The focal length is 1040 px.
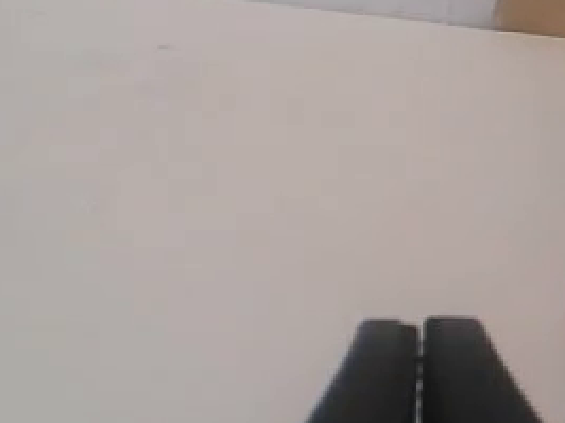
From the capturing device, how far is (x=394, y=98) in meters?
0.641

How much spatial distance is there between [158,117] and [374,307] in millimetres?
215

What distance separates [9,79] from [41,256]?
20.0 centimetres

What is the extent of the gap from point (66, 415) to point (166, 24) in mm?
397

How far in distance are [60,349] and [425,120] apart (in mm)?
270

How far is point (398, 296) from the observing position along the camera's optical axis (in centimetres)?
46.3

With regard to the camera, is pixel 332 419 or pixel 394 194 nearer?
pixel 332 419

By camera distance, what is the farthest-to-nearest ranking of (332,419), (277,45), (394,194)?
(277,45), (394,194), (332,419)

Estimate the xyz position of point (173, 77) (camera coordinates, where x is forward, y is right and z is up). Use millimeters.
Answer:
(663, -68, 84)

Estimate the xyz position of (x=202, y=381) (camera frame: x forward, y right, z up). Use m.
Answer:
(0.417, -0.030, -0.064)

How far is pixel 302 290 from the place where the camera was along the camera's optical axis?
1.537ft

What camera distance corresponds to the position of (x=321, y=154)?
1.893 feet

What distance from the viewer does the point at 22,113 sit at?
61.6cm

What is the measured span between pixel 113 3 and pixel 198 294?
37.1cm

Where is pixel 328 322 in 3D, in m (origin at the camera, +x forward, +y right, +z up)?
(0.447, 0.020, -0.046)

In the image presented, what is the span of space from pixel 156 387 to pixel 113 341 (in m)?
0.035

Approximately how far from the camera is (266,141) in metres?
0.589

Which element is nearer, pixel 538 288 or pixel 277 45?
pixel 538 288

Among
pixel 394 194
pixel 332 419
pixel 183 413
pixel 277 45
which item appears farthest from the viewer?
pixel 277 45

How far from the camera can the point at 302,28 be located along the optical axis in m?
0.741

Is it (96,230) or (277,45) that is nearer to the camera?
(96,230)

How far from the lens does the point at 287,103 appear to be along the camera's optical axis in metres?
0.633

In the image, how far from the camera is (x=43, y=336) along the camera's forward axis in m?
0.443
